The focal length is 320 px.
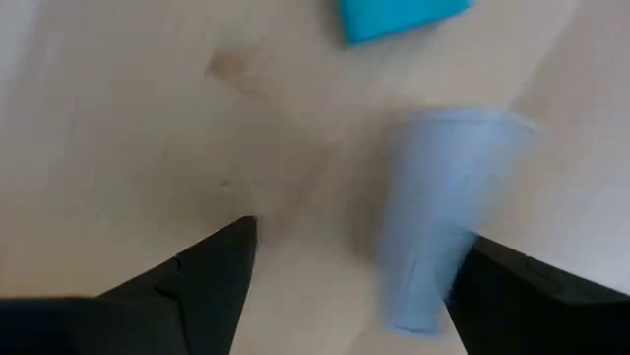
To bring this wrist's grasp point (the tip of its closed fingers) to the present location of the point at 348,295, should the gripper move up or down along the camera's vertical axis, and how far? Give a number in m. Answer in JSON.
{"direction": "down", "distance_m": 0.027}

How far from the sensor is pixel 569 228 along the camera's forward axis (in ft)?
0.406

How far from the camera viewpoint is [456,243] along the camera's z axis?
8.6 centimetres

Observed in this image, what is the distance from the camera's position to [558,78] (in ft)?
0.356

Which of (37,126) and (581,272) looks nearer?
(37,126)

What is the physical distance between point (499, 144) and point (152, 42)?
0.117m

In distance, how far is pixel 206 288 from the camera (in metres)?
0.069

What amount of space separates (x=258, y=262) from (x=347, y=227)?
34 mm

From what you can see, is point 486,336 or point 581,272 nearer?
point 486,336

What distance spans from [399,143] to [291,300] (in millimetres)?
69

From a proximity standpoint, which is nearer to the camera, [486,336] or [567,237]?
[486,336]

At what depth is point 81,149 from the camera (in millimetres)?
97

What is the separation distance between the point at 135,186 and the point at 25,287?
0.052 metres

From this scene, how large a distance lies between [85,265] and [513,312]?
125 mm

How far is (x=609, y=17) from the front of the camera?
0.105m

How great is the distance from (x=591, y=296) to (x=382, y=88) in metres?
0.073

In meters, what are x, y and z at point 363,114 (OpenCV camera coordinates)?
(0.016, -0.020, 0.104)

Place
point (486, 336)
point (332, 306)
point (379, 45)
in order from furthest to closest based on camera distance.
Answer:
point (332, 306) > point (379, 45) > point (486, 336)

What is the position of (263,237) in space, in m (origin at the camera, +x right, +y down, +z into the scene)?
(-0.017, 0.021, 0.111)

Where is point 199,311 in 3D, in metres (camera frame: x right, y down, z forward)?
(-0.024, 0.028, 0.066)

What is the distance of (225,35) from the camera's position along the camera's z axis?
94mm

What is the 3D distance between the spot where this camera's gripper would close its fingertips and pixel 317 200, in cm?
1.3

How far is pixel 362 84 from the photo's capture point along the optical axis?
10.2 centimetres

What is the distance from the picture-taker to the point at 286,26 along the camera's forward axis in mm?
95

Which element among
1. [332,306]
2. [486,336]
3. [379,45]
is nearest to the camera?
[486,336]

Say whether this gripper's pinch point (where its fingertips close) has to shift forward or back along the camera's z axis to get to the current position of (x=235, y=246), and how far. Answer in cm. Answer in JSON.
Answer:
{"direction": "back", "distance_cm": 2.4}

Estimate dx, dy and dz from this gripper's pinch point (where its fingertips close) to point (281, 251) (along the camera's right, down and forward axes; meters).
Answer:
(-0.022, 0.008, 0.004)
